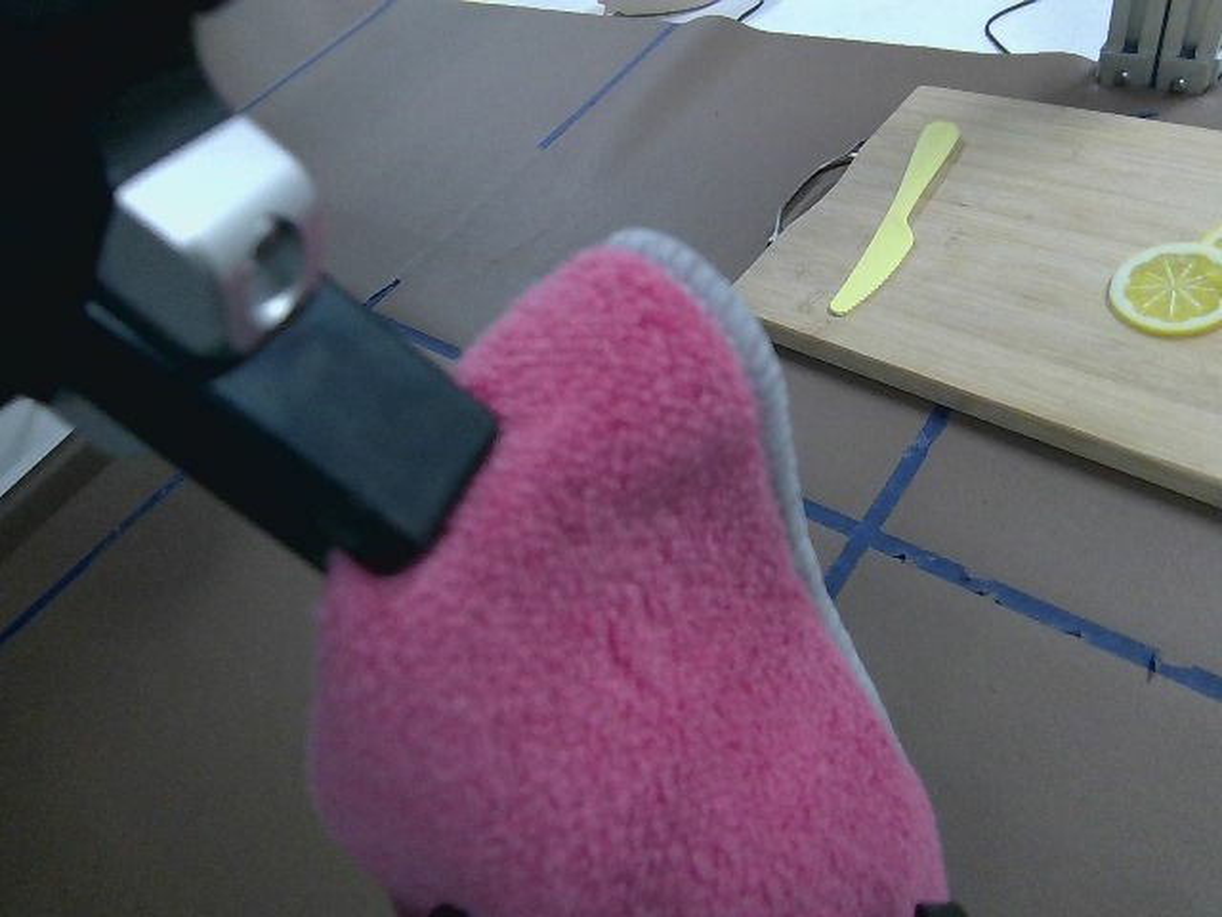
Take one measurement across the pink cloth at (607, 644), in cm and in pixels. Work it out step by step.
True size ≈ 8.0 cm
Edge pixels: (314, 771), (793, 565)
Size in pixels = sqrt((793 - 314)^2 + (771 - 565)^2) = 521 px
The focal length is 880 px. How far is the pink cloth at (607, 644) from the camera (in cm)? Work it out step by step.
Depth = focal length * true size / size in pixels = 880 * 8.0 / 521 = 13.5 cm
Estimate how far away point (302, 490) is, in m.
0.12
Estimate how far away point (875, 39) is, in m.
0.71
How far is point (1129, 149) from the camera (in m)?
0.51
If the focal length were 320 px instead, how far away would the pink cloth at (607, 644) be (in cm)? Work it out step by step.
Depth = focal length * true size / size in pixels = 320 * 8.0 / 521 = 4.9 cm
